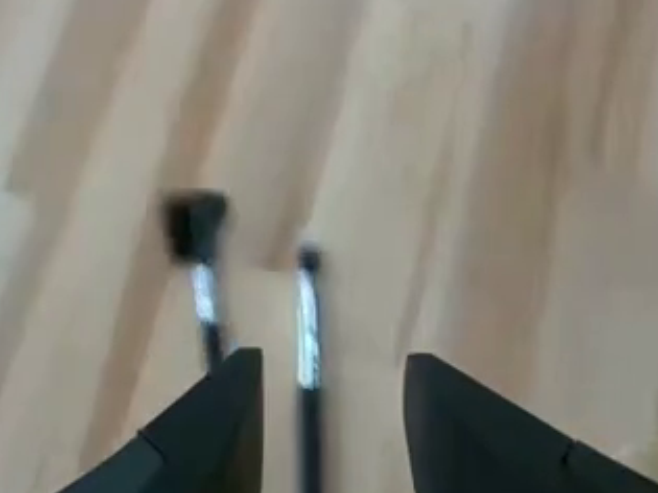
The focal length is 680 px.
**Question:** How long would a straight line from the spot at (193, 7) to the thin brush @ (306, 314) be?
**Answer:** 12.8cm

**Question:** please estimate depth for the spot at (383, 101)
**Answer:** 25.4cm

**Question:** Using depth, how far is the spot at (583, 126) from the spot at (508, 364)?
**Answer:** 9.5cm

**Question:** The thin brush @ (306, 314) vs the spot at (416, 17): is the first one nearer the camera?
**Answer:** Yes

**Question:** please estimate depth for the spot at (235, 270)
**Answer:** 22.9cm

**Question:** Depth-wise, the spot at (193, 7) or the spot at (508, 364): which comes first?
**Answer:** The spot at (508, 364)

